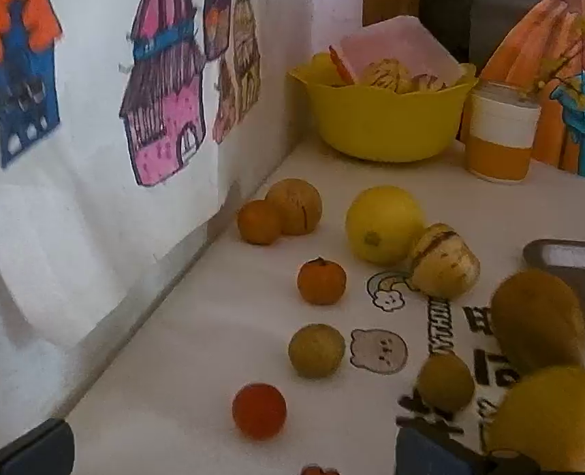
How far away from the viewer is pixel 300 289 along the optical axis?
30.6cm

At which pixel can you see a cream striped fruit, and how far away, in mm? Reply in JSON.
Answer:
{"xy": [443, 261], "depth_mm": 300}

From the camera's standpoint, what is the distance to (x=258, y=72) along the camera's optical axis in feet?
1.378

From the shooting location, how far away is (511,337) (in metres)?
0.248

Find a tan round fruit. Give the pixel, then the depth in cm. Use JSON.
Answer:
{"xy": [297, 205], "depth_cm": 38.2}

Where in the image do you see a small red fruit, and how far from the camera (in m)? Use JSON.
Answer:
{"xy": [258, 410], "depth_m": 0.203}

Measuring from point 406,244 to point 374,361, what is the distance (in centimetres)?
9.8

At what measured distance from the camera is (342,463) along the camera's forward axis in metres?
0.198

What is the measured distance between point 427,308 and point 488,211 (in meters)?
0.201

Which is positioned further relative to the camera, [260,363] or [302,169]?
[302,169]

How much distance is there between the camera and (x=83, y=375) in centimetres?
22.7

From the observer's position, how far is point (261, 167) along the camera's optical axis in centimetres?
48.2

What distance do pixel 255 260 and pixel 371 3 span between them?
450mm

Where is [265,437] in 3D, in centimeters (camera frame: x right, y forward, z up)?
(-1.1, 20.8, -8.7)

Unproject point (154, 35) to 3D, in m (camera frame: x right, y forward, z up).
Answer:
(-0.066, 0.234, 0.104)

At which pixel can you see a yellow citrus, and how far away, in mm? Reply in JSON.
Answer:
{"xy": [381, 224], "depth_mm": 331}

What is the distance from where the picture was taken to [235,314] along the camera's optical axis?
293 mm

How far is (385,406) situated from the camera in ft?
0.759

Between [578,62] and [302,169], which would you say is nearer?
[302,169]

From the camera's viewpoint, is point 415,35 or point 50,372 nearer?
point 50,372

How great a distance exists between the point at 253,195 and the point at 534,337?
291mm

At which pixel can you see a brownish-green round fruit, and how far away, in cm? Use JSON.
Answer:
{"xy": [315, 350], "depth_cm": 24.0}

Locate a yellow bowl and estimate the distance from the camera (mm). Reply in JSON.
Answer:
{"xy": [383, 121], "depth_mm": 506}
